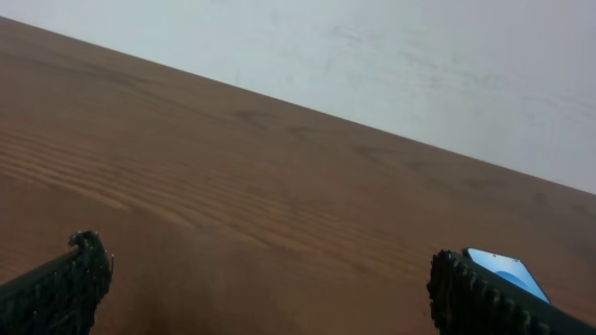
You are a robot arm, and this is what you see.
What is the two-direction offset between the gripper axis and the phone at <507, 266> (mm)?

Right 272 millimetres; down 218 millimetres

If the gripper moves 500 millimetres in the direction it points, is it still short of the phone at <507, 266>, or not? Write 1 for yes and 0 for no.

0

